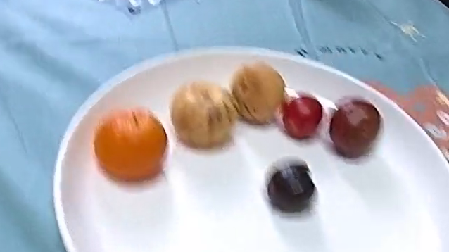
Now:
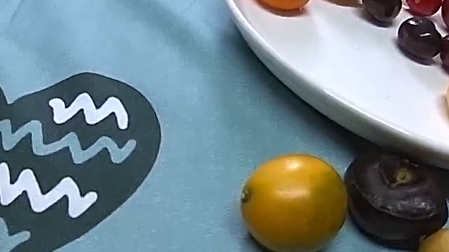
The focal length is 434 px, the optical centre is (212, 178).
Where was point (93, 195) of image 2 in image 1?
out of view
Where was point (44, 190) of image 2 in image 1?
out of view
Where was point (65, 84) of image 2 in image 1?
out of view
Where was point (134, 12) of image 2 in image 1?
out of view
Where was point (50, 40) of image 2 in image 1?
out of view
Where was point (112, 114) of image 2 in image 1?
out of view
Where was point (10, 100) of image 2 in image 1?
out of view
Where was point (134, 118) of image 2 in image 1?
out of view
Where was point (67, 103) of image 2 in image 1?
out of view
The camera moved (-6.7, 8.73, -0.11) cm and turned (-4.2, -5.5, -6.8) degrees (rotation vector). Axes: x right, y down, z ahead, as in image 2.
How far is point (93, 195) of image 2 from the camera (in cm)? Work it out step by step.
Match in image 1: out of view, so can't triangulate
Depth ≈ 17.4 cm
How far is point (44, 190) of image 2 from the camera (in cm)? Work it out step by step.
Match in image 1: out of view, so can't triangulate
Depth ≈ 17.2 cm
